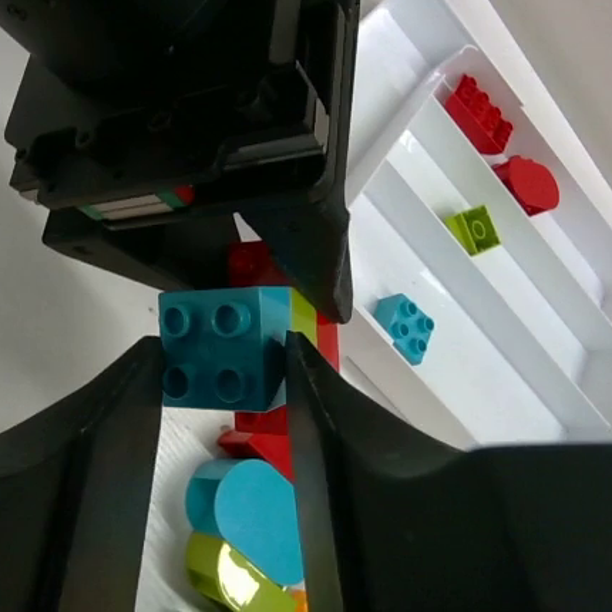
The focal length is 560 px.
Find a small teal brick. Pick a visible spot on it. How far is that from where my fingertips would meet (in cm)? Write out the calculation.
Where the fingertips would meet: at (223, 347), depth ≈ 14.9 cm
Small teal brick: at (409, 326), depth ≈ 33.2 cm
Forward = object depth - fingertip depth = 33.2 - 14.9 = 18.3 cm
Right of the fingertips ≈ 10.3 cm
Down from the fingertips ≈ 1.2 cm
Distance = sqrt(forward^2 + right^2 + down^2) = sqrt(18.3^2 + 10.3^2 + 1.2^2) = 21.0 cm
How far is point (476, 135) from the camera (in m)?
0.437
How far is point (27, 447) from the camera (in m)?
0.078
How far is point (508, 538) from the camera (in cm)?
3.1
